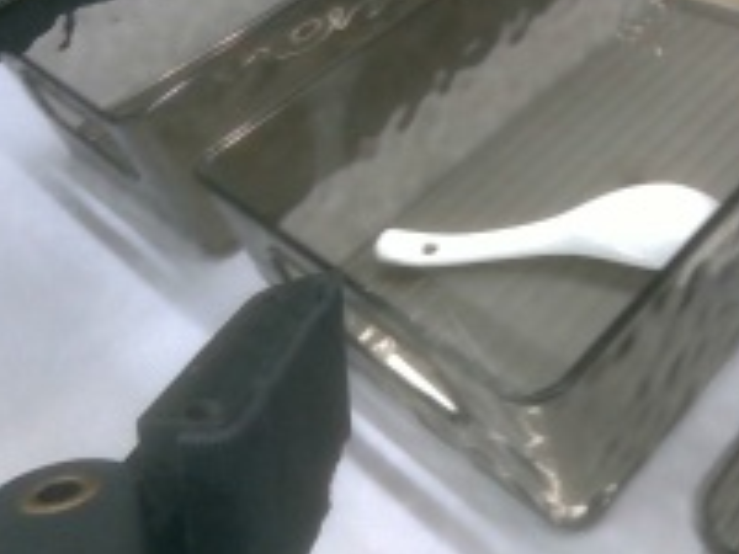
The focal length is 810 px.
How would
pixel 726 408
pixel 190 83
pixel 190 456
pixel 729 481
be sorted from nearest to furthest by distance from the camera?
pixel 190 456 < pixel 729 481 < pixel 726 408 < pixel 190 83

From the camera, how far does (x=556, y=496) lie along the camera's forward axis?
21.3cm

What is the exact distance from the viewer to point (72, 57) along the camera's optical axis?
1.377 feet

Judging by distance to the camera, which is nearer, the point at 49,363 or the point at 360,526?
the point at 360,526

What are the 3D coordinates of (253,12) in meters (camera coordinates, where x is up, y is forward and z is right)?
(0.153, 0.482, -0.064)

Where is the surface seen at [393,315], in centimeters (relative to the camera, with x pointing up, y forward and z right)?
(-1.0, 20.4, 0.7)

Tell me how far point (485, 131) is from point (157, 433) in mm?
300

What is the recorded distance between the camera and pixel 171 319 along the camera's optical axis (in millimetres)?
340

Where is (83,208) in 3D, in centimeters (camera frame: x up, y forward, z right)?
(3.2, 40.8, -13.2)

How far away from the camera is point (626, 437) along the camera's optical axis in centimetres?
21.3

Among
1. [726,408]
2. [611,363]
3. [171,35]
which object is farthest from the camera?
[171,35]

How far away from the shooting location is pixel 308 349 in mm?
84

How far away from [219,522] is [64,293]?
32.2 centimetres

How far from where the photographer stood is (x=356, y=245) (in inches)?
13.06

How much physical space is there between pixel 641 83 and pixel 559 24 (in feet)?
0.149

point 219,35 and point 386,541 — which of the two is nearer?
point 386,541

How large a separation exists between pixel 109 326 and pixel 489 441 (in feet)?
0.622

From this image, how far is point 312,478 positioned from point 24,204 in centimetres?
37.7

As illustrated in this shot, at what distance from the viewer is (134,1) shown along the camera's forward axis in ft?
1.418

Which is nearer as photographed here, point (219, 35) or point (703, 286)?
point (703, 286)

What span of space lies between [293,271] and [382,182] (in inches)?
3.26

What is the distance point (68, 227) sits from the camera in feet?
1.315

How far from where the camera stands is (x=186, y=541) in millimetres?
69
